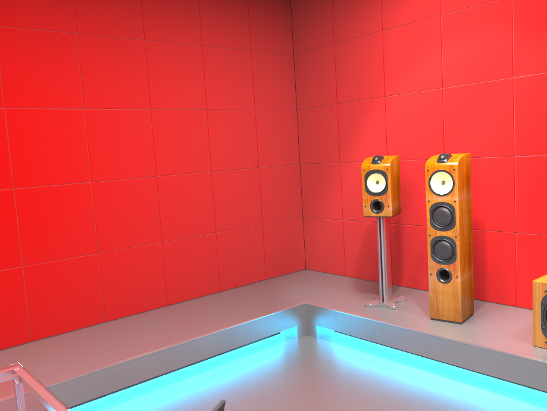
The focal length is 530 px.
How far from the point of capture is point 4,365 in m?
3.03

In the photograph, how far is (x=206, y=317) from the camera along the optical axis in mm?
3704

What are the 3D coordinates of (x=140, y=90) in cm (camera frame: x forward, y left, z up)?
(386, 97, 84)

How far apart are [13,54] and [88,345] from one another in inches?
73.7

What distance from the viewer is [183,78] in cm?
409

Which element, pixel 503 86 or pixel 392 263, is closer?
pixel 503 86

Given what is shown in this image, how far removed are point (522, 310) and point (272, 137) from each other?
2.43m

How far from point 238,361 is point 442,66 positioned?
2.48 meters

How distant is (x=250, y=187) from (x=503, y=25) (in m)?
2.27

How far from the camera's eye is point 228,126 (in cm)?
438

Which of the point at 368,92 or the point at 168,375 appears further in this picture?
the point at 368,92

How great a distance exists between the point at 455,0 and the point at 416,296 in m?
2.09

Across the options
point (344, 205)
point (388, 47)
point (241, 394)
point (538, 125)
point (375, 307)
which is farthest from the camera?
point (344, 205)

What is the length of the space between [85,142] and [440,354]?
2.66 m

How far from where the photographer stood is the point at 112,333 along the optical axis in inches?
137

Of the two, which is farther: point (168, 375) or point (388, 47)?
point (388, 47)

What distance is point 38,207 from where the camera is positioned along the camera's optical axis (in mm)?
3416

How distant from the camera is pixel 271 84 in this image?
468cm

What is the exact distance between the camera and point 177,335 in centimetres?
338

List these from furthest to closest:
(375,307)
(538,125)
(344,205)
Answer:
(344,205) > (375,307) > (538,125)

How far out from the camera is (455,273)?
127 inches

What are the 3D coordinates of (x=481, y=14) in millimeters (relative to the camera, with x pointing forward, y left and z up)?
(3488, -1363, 1252)

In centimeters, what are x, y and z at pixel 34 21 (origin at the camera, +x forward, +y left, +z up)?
(336, 152, 117)
